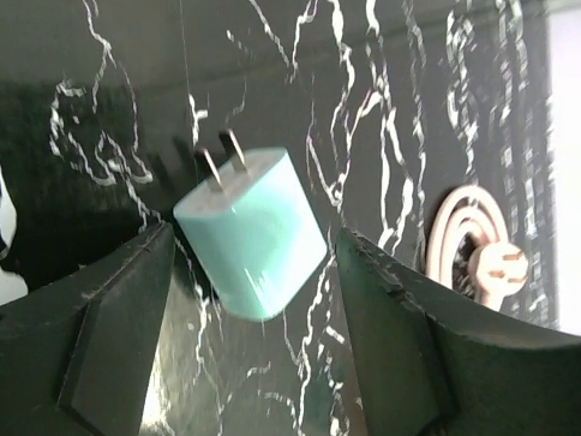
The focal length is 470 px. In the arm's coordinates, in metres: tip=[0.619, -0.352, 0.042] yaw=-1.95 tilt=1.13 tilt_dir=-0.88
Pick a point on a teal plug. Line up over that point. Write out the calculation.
Teal plug: pixel (249, 225)
Where the gripper would land: (251, 239)
Offset right in the picture ≈ -0.003 m
Offset up in the picture ≈ 0.004 m
Picture right, in the arm's axes = (cos(yaw), sin(yaw)) = (cos(-1.95), sin(-1.95)) = (-0.370, -0.929)
Picture up, in the arm's axes = (-sin(yaw), cos(yaw)) = (0.929, -0.370)
Move = offset right × picture right + offset up × picture up = -0.003 × (-0.370, -0.929) + 0.004 × (0.929, -0.370) = (0.005, 0.001) m
Target = tip + move = (0.619, -0.352) + (0.005, 0.001) = (0.624, -0.351) m
Length of the move = √(0.005² + 0.001²) = 0.005 m
Lined up before the move (within 0.02 m)? 0.005 < 0.02, so yes
